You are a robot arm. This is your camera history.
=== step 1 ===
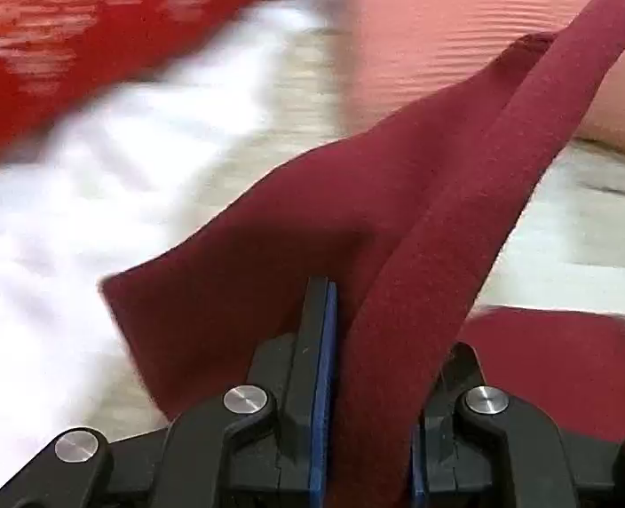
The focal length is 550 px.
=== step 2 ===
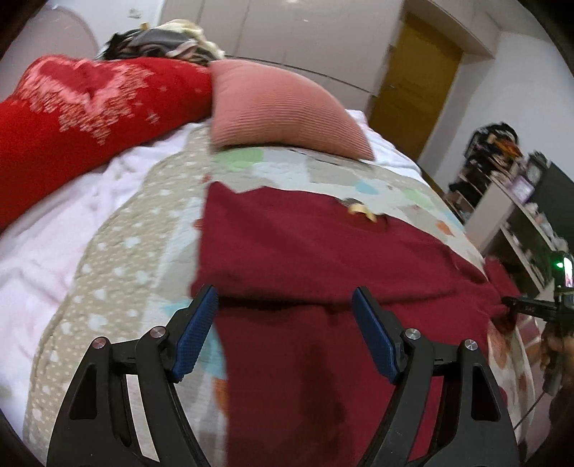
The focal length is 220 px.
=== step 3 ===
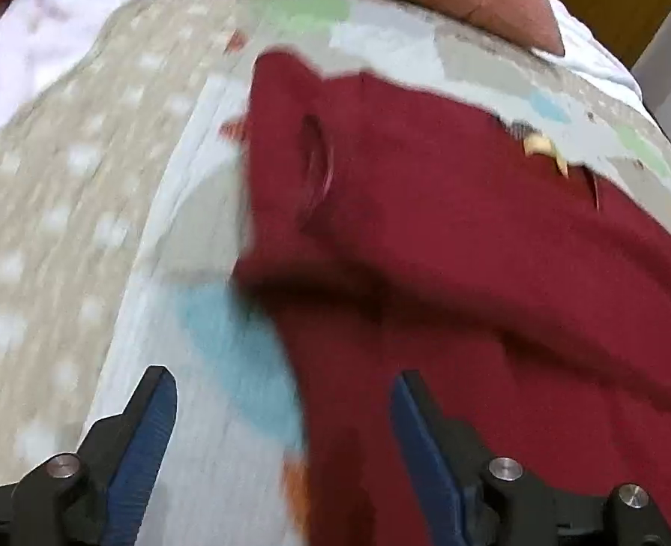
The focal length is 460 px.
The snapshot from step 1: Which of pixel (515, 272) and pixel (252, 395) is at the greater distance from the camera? Pixel (515, 272)
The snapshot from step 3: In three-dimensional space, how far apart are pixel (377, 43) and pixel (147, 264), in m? 0.292 meters
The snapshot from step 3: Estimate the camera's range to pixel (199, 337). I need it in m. 0.170 meters
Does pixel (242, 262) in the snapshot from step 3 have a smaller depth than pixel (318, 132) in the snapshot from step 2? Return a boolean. True
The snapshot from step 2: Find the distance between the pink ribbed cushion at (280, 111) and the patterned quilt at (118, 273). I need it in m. 0.391 meters
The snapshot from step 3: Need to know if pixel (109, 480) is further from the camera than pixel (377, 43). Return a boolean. False
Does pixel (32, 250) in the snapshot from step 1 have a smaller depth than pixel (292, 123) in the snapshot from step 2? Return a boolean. True
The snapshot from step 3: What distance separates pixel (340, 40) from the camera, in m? 0.350 meters
